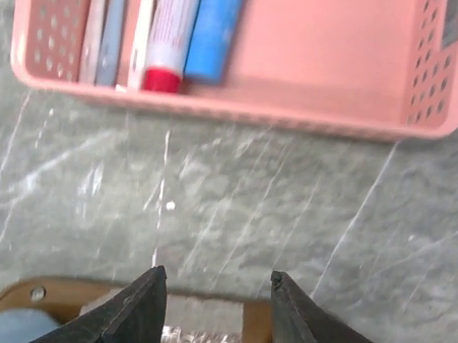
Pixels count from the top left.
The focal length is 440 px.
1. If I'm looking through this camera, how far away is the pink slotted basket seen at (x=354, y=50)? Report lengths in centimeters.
35.9 cm
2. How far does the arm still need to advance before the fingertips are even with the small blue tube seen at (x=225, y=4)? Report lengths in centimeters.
26.3 cm
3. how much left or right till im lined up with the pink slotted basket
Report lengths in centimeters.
Right: 10.5 cm
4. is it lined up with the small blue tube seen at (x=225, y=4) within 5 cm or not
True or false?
True
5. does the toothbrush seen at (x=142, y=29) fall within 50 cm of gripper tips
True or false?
True
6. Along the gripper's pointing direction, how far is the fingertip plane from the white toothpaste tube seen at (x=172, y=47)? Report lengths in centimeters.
23.6 cm
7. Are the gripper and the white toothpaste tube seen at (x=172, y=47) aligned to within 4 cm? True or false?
False
